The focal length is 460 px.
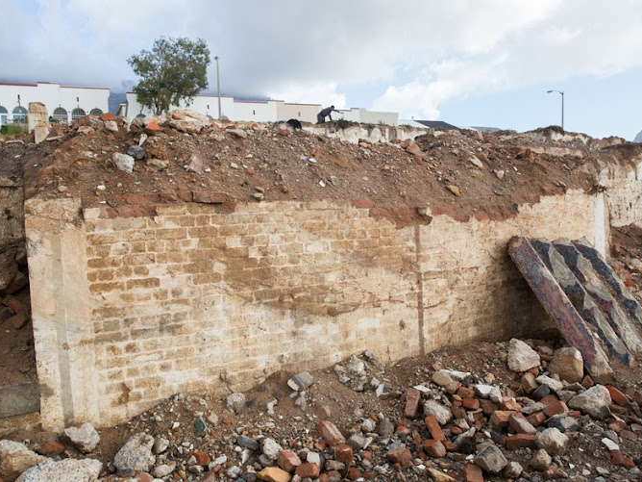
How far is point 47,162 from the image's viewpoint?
18.3 ft

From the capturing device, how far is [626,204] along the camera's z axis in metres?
13.2

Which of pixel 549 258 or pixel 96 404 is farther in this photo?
pixel 549 258

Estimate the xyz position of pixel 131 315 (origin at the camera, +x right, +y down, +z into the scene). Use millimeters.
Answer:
(-2087, 814, 5049)

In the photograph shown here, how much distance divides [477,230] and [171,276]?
4.78 metres

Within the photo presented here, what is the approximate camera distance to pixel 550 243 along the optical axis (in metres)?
7.84

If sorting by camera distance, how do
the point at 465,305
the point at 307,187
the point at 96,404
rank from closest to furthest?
the point at 96,404 → the point at 307,187 → the point at 465,305

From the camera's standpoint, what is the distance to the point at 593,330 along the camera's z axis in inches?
266

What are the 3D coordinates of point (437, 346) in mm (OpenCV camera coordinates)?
(1798, 1626, 7024)

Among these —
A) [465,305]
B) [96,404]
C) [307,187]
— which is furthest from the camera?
[465,305]

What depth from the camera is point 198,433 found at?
16.3ft

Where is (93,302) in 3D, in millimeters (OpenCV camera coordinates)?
(-2424, 656, 4900)

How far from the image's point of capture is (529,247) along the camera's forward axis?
747 cm

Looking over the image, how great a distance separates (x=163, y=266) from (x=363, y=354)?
2.94 meters

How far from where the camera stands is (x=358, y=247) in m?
6.35

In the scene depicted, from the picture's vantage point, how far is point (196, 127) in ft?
21.1

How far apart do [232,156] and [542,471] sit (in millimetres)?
5055

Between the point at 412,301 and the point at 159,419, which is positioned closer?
the point at 159,419

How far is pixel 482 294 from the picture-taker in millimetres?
7466

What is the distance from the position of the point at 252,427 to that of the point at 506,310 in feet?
15.7

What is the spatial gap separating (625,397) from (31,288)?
6.91 metres

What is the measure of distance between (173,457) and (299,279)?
2.44m
